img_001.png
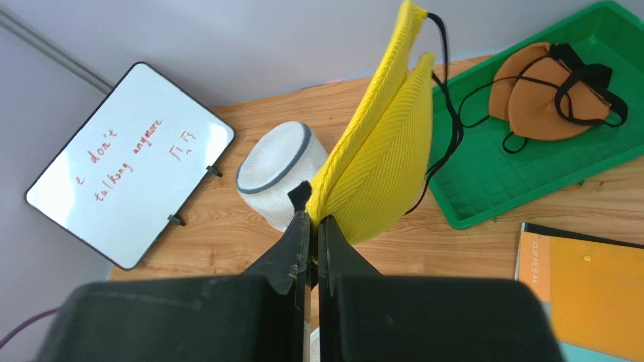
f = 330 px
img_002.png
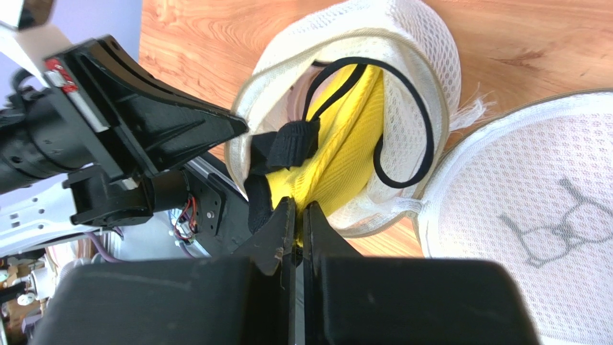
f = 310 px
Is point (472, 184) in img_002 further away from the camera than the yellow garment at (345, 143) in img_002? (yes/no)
Yes

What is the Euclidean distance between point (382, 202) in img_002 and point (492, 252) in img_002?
Approximately 9.4 cm

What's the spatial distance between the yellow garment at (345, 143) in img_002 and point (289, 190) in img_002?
Approximately 3.8 cm

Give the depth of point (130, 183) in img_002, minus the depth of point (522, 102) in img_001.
-27.7 cm

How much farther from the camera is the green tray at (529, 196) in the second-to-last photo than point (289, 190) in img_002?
29.3 cm

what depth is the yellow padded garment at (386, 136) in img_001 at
Approximately 14.1 cm

